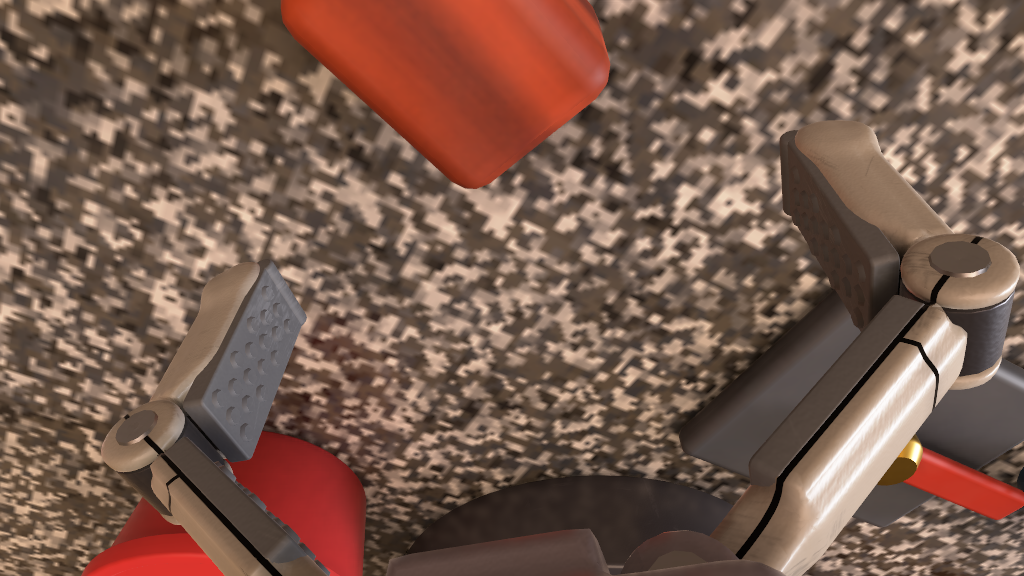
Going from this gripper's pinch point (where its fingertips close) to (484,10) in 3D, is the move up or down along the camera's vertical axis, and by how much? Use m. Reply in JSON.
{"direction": "up", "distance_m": 0.048}

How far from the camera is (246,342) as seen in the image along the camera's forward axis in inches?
4.68

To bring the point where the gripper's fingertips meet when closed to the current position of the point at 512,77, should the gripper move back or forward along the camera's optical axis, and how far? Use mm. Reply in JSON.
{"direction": "forward", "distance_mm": 28}

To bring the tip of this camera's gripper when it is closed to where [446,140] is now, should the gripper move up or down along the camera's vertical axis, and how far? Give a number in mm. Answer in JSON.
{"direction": "up", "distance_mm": 24}

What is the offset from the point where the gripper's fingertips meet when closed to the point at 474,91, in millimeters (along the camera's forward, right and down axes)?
(30, -10, -34)

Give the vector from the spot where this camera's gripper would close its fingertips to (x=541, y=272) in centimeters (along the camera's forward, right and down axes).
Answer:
(12.0, 0.9, 0.5)

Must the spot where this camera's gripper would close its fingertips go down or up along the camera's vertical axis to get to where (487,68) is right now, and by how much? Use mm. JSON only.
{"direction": "up", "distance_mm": 38}

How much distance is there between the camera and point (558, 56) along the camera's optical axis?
6.07 inches

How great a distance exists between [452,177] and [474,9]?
4.2 cm

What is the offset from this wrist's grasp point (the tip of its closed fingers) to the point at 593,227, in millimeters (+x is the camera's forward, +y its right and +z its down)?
(108, 26, -10)

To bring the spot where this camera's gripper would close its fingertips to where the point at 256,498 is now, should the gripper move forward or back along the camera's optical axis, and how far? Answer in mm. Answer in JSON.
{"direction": "back", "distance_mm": 40}

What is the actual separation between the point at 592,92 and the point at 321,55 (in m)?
0.061

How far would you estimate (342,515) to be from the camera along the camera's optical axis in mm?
298

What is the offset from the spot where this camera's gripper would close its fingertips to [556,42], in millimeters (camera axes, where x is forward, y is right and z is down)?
(23, 8, -43)

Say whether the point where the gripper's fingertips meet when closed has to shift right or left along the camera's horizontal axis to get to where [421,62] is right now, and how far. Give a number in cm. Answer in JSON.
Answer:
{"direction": "left", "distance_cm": 2.1}

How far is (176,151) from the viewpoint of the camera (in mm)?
219

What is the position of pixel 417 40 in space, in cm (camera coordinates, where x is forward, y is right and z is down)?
(15.2, -2.0, -5.3)

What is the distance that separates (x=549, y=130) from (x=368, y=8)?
0.160 ft

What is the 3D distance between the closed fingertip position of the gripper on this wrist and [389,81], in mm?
54

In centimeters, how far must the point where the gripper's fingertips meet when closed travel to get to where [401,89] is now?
5.2
